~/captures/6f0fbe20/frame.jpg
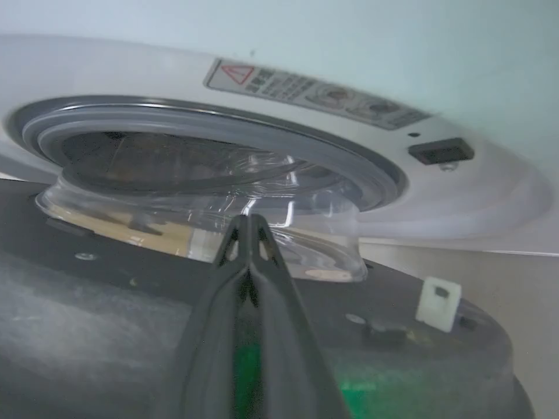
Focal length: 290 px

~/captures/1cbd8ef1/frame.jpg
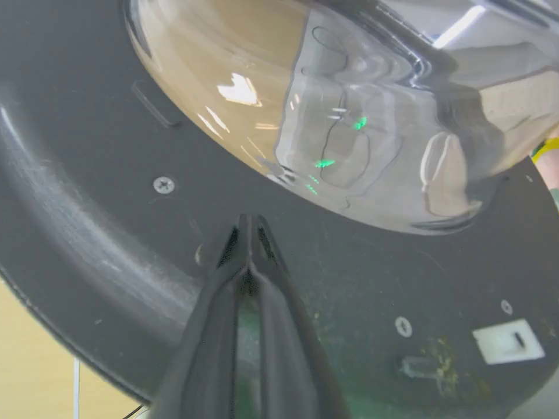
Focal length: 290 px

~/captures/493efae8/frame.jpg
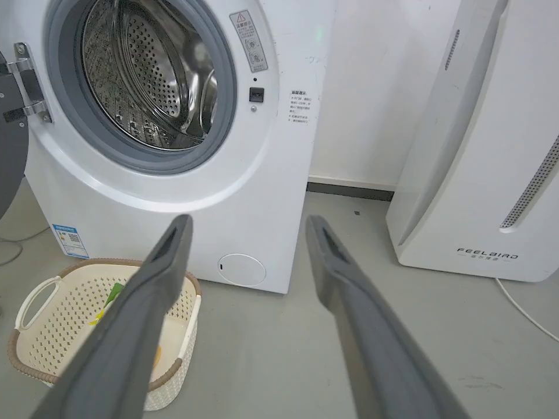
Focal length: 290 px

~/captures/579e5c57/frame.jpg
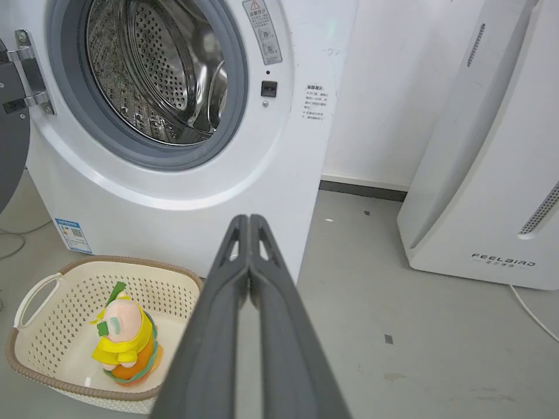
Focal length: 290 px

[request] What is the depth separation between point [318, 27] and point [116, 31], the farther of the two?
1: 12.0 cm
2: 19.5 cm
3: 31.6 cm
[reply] 2
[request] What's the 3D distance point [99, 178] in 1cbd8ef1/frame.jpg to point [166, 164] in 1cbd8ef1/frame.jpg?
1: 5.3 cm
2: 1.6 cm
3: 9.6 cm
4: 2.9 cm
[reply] 4
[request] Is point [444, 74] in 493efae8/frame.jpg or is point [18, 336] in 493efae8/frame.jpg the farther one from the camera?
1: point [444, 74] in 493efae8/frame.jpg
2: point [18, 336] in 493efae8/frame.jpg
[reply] 1
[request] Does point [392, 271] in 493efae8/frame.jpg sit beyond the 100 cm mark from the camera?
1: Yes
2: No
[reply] 2
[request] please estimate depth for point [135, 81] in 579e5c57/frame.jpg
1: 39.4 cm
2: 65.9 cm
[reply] 2
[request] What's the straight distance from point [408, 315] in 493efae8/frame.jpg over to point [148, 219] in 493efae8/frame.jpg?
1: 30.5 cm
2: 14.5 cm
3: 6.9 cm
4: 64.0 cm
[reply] 4
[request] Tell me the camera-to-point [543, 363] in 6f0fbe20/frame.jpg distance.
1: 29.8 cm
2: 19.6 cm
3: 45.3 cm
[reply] 3
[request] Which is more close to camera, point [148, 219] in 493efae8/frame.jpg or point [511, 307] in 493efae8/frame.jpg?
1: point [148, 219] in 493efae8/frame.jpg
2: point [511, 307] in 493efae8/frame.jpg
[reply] 1
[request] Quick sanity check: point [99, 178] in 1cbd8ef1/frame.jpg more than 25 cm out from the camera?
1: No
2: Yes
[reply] 1
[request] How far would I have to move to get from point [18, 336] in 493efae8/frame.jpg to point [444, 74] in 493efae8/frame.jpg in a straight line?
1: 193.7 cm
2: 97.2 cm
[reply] 2
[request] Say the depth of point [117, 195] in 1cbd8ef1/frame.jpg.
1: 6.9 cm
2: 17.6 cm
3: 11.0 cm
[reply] 3
